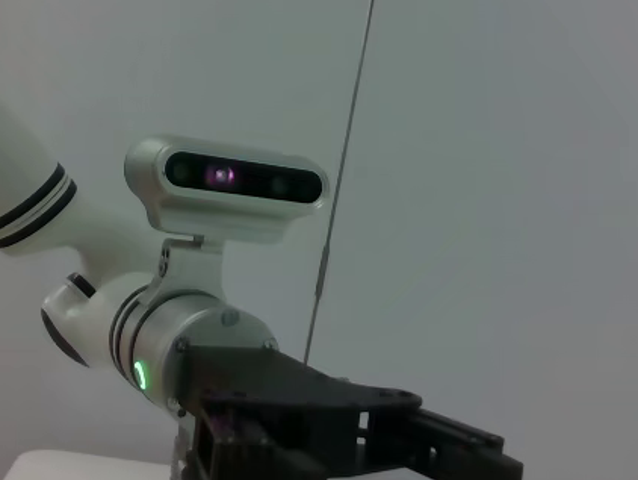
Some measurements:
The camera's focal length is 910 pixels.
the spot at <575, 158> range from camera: 78.7 centimeters.
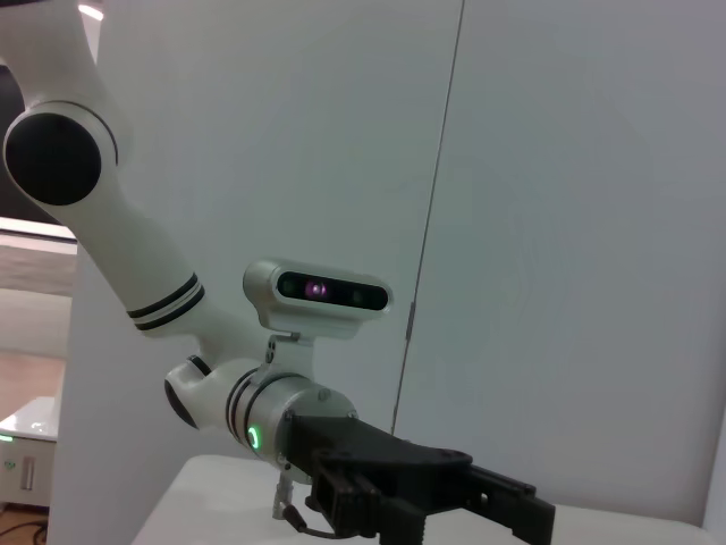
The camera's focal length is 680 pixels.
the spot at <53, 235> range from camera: 518.3 centimeters.
